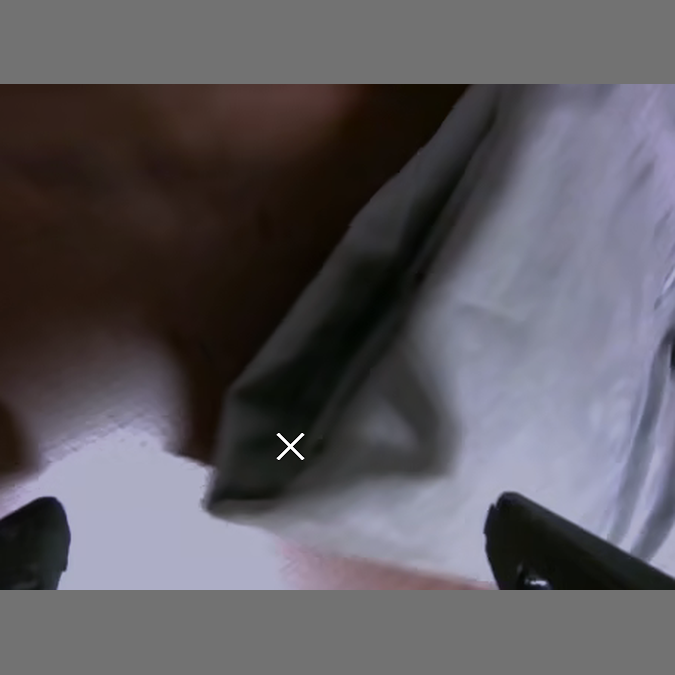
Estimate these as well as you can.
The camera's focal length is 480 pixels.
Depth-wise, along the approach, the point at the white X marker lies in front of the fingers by 4 cm.
